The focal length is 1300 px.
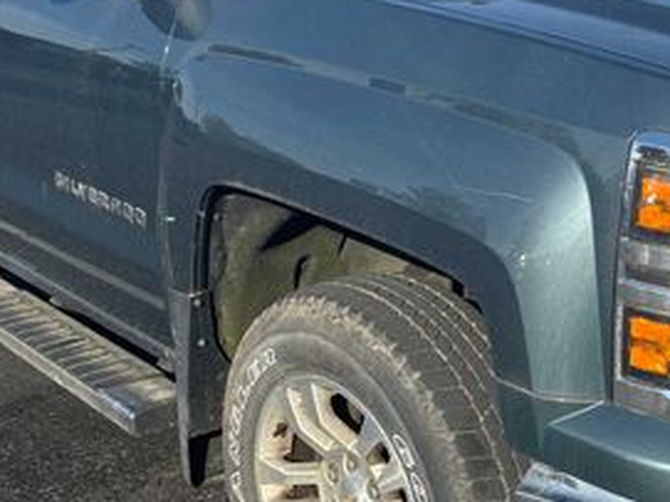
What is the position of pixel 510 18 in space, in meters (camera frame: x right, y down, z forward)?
(0.32, -0.42, 2.32)

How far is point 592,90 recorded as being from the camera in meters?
2.05

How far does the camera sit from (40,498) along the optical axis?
3.80 meters

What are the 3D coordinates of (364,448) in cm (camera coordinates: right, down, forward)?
(6, 39, 260)

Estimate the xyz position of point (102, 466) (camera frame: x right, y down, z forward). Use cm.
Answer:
(-69, 64, 400)

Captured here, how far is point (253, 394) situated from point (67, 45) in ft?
3.50

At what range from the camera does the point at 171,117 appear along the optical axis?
292cm

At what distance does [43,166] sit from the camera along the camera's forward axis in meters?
3.54

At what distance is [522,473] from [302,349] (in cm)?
58

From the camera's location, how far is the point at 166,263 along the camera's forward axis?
3.04 metres

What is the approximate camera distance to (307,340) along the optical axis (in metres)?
2.58

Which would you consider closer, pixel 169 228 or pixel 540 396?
pixel 540 396

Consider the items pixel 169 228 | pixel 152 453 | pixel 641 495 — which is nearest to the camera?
pixel 641 495

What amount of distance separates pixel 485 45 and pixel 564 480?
753 millimetres

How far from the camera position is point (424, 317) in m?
2.42

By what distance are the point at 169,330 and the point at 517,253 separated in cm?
136

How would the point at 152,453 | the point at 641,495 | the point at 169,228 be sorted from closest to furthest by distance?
the point at 641,495, the point at 169,228, the point at 152,453

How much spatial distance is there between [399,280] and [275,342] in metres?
0.31

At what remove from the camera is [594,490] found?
2015 millimetres

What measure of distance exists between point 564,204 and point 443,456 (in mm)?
533

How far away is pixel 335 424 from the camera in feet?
8.92

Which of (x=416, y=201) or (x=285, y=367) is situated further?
(x=285, y=367)

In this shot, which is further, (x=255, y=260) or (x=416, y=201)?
(x=255, y=260)
